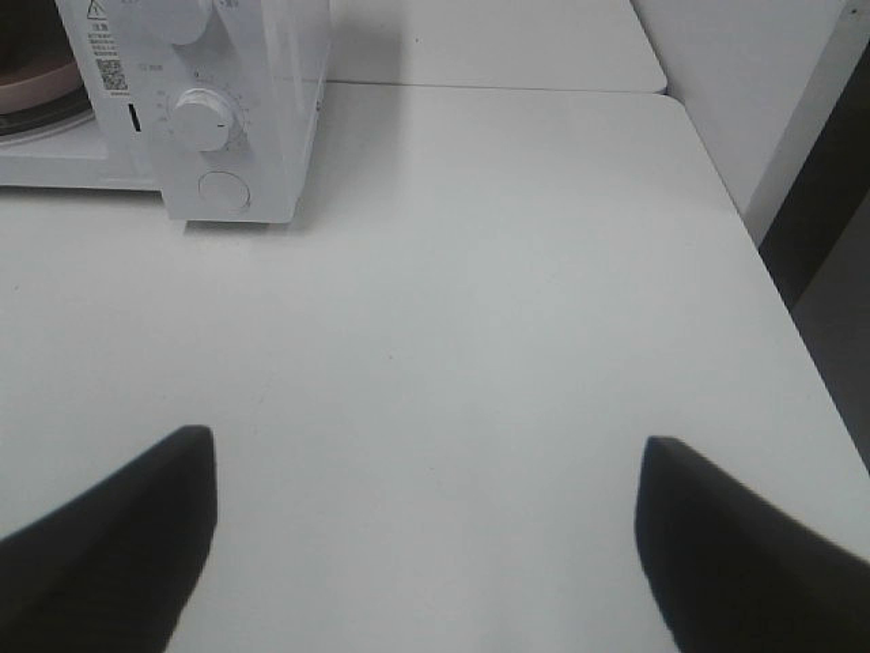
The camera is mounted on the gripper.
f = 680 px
- To push the microwave at (180, 98) aside, should the gripper travel along the right or left part of the frame?
- Left
- A card covers exactly one half of the image, right or left. Which half must it be if the dial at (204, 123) is showing?
- Right
